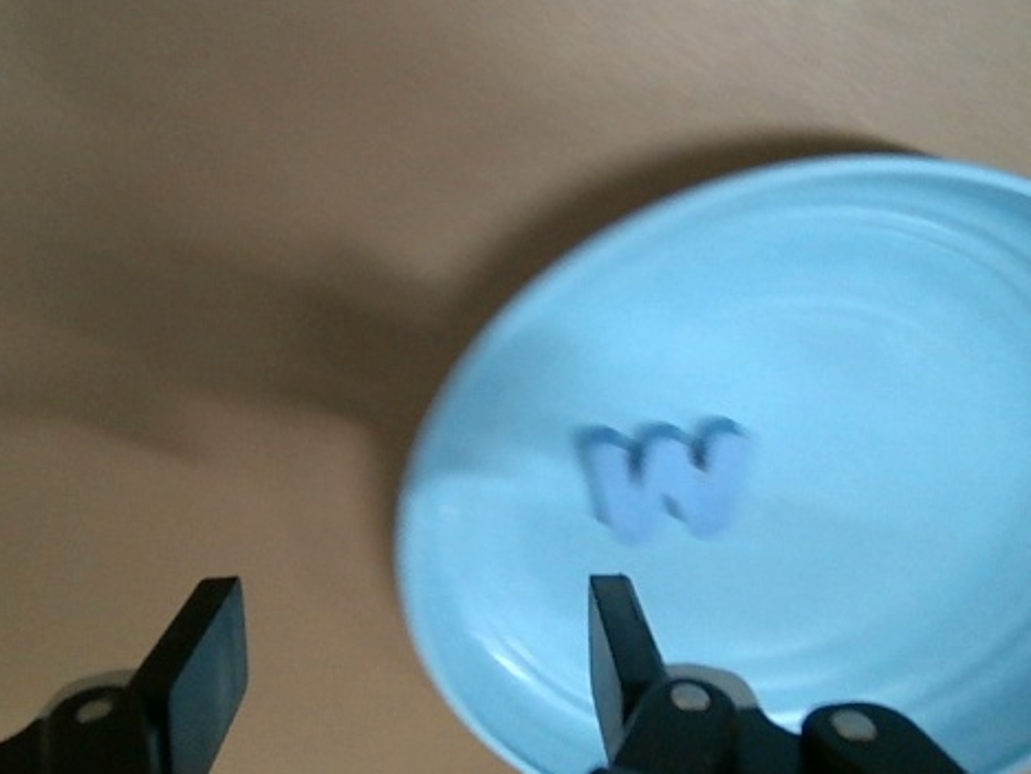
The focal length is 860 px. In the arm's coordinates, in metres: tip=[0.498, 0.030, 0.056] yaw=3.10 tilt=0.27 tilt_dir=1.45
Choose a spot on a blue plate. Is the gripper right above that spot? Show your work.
Blue plate: at (952, 296)
Where the gripper would land: (427, 490)
Offset right in the picture: about 0.124 m
Offset up in the picture: about 0.040 m
Picture right, in the arm's axes = (cos(yaw), sin(yaw)) = (cos(3.10), sin(3.10)) = (-0.999, 0.042)
Picture up, in the arm's axes = (-sin(yaw), cos(yaw)) = (-0.042, -0.999)
Move = offset right * picture right + offset up * picture up = 0.124 * (-0.999, 0.042) + 0.040 * (-0.042, -0.999) = (-0.126, -0.035) m
New position = tip + move = (0.498, 0.030) + (-0.126, -0.035) = (0.372, -0.005) m
Length of the move = sqrt((-0.126)^2 + (-0.035)^2) = 0.131 m
Lined up (within 0.02 m)? 0.131 >= 0.02, so no
